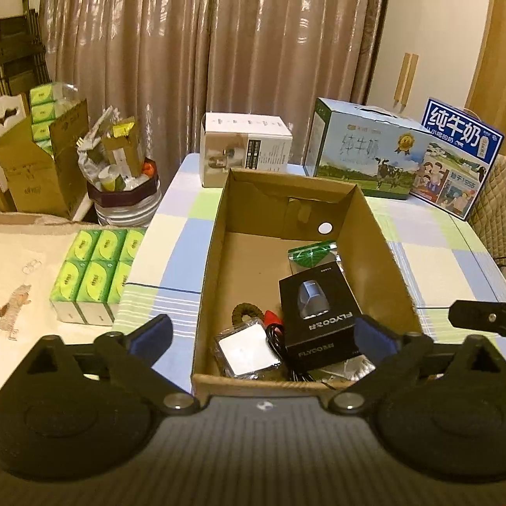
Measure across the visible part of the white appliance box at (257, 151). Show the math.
Actual span ≈ 18.7 cm
Edges: (200, 149), (290, 153)
Apparent span = √((290 − 200)² + (153 − 149)²) = 90 px
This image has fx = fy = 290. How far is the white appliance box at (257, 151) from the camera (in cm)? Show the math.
Distance from the camera = focal length × actual span ÷ apparent span = 290 × 18.7 ÷ 90 = 60.3 cm
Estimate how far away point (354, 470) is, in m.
0.039
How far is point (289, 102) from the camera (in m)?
1.391
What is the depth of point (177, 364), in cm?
31.9
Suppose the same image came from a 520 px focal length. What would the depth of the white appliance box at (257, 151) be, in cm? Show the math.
Distance from the camera = focal length × actual span ÷ apparent span = 520 × 18.7 ÷ 90 = 108.0 cm
